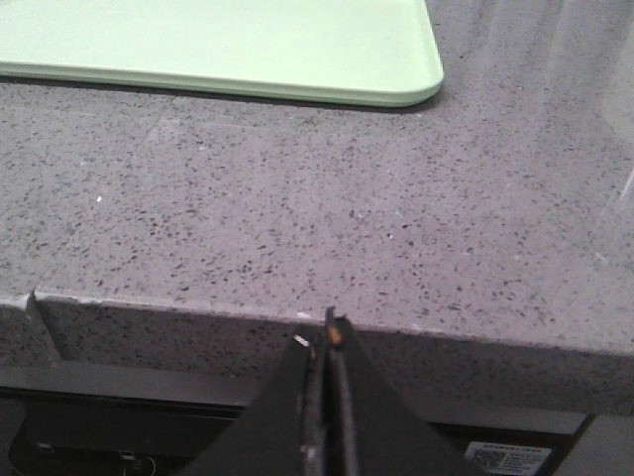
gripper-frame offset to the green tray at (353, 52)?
2.4cm to the right, 6.5cm up, 28.8cm forward
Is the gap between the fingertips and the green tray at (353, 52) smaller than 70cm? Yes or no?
yes
